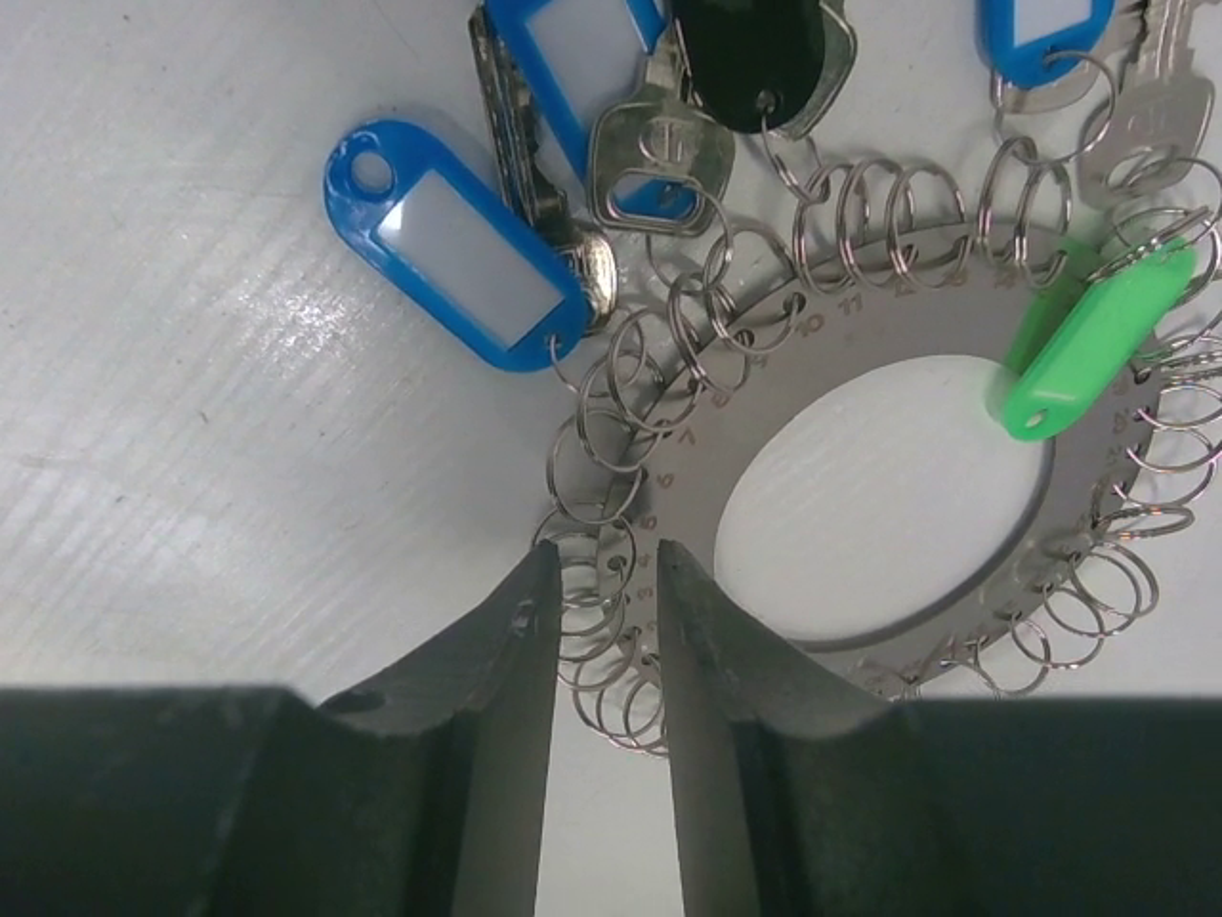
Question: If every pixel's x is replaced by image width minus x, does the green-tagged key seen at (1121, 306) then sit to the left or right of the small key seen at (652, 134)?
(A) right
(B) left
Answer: B

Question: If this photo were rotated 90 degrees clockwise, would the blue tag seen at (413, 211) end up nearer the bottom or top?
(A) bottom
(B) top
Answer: B

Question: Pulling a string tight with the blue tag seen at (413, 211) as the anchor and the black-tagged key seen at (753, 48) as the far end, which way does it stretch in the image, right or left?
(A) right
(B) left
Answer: A

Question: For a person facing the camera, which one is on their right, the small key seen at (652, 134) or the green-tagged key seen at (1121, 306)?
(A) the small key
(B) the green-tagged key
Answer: A

